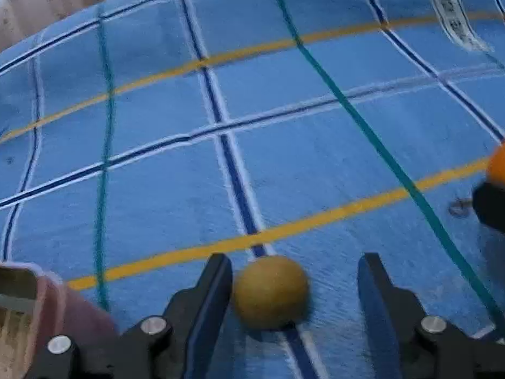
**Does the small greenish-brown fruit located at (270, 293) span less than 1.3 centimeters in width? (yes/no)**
No

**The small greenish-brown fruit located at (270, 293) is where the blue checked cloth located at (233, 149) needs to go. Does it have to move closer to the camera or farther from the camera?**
Closer

